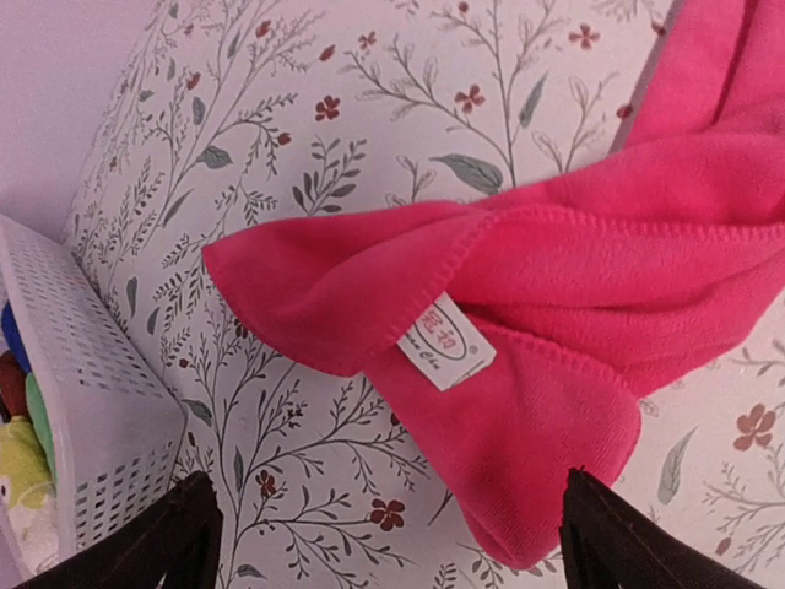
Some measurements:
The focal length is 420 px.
If the basket near column 115, row 420 had to be moved to sit on the centre marker, should it go right or left?
1. left
2. right
2
If the image were cropped to keep only x >= width / 2, would the part of the towel near column 606, row 276 be cut out?
1. no
2. yes
1
